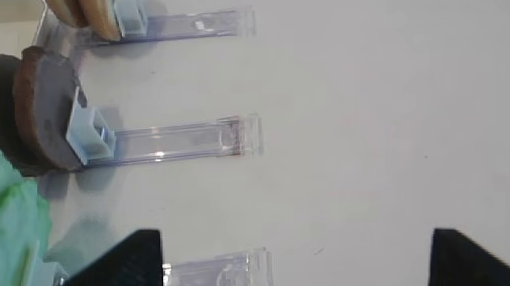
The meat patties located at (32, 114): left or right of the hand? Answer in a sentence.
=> The meat patties located at (32, 114) lies to the gripper's left.
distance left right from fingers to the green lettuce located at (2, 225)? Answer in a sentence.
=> Lining my fingers up with the green lettuce located at (2, 225) takes a sideways move of 14.4 cm left.
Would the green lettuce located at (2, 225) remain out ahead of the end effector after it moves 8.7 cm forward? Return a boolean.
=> true
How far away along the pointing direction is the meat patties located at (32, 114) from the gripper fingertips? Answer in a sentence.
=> The gripper's remaining advance to be level with the meat patties located at (32, 114) is 18.2 cm.
